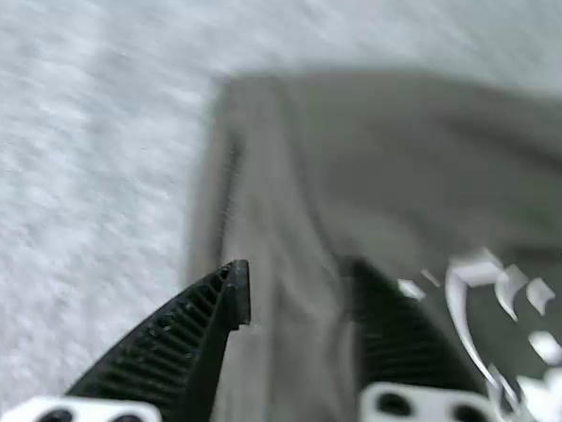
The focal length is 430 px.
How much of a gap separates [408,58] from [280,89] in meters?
0.050

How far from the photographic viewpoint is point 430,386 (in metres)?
0.081

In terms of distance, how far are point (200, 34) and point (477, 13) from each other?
4.13 inches

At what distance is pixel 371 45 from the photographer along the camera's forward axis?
16.4 cm

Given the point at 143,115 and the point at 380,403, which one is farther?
the point at 143,115

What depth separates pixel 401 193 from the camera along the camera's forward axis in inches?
6.49

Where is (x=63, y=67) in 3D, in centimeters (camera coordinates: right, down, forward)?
(-8.2, -5.4, 15.9)

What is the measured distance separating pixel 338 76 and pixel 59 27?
10.6cm

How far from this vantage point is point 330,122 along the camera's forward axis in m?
0.169

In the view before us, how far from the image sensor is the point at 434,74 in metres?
0.167

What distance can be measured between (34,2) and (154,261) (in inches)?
4.23

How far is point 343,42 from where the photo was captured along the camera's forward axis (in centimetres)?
16.3

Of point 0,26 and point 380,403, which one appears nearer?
point 380,403

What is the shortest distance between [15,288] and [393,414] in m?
0.164

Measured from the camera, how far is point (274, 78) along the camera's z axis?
0.165 metres

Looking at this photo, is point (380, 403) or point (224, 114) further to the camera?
point (224, 114)

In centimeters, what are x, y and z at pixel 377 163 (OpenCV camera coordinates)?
(3.7, -1.8, 16.6)

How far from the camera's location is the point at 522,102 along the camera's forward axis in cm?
16.6

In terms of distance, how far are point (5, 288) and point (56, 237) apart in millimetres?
32

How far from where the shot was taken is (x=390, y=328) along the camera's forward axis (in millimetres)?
98

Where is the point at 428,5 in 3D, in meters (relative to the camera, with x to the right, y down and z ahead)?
(0.055, -0.077, 0.163)
